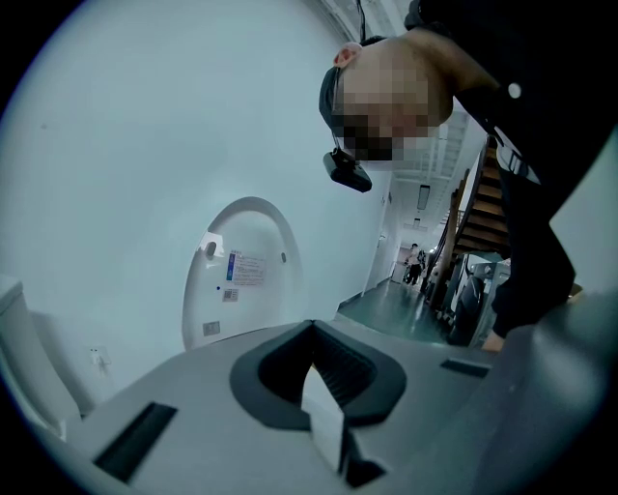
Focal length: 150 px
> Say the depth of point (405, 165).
2.15m.
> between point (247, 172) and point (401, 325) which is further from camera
Point (401, 325).
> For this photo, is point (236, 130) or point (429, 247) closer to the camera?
Point (236, 130).
